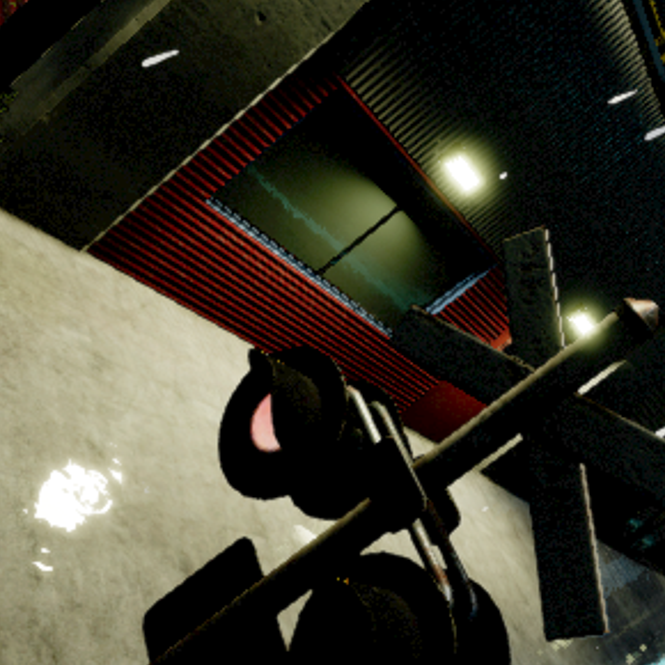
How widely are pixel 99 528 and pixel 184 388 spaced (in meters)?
1.88

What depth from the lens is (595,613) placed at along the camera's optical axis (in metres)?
1.53

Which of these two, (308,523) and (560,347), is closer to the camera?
(560,347)

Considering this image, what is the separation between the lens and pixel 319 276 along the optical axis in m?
7.81

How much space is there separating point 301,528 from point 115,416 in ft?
5.77

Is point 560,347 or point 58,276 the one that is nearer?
point 560,347

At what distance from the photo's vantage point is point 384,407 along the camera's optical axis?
2112 millimetres

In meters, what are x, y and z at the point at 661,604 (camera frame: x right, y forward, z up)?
(8.09, 16.64, -6.73)

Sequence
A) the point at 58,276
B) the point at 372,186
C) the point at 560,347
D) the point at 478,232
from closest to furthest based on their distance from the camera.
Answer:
the point at 560,347 < the point at 58,276 < the point at 372,186 < the point at 478,232

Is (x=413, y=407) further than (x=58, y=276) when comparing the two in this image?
Yes

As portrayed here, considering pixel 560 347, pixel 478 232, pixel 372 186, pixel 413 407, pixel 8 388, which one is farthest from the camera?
pixel 413 407

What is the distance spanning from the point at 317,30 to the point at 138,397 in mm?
2978

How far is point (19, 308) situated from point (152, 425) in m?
1.12

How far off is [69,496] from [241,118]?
3.24 m

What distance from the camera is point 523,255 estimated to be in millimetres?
2039

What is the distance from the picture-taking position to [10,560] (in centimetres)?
389

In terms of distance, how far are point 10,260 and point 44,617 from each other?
8.88ft

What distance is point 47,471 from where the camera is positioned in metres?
4.48

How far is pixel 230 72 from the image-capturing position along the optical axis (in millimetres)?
5698

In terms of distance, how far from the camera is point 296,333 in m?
8.17

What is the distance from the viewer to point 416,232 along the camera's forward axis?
7.83 m

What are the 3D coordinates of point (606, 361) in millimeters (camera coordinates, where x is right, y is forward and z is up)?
(658, 1656, -70)

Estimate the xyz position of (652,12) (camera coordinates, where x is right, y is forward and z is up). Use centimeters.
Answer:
(342, 734, 342)
